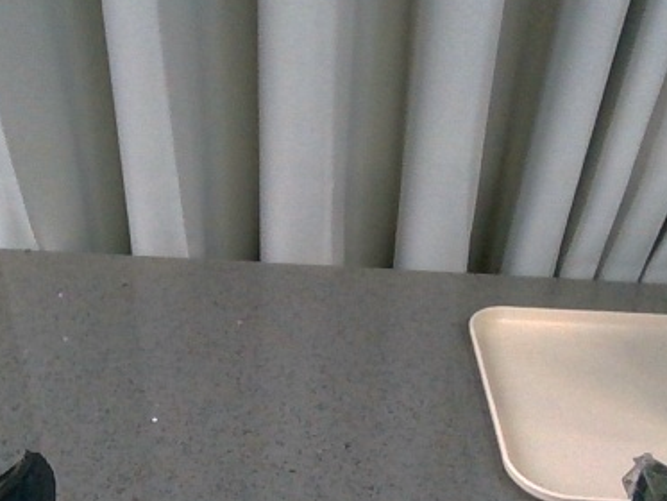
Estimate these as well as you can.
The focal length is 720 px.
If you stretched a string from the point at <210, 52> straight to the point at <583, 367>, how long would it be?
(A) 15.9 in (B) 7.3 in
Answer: A
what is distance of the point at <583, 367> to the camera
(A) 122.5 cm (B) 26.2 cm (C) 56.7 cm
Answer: C
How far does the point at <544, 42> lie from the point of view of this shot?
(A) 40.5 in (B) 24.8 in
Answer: B
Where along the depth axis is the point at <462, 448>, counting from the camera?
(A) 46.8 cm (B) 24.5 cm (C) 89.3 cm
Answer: A
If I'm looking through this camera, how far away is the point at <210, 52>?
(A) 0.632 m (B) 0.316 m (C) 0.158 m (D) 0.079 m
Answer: A
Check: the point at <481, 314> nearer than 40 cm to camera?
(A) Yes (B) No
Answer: B
